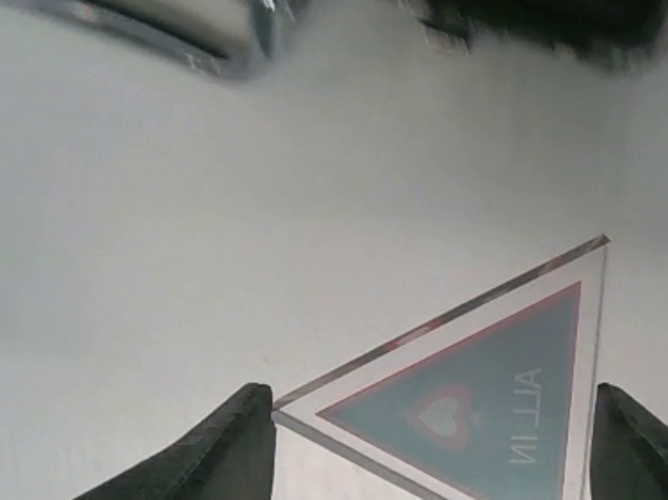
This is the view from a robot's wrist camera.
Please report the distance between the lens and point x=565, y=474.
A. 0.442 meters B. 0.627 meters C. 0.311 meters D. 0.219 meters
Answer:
D.
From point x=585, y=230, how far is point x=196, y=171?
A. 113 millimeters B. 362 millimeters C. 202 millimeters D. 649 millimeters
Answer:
A.
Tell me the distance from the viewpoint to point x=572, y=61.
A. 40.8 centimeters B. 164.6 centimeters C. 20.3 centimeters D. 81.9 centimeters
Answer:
C.
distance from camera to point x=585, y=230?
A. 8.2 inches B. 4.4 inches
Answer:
A.
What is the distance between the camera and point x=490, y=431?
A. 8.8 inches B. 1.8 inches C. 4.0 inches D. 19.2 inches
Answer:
A.
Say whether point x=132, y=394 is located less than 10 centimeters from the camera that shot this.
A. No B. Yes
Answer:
A.
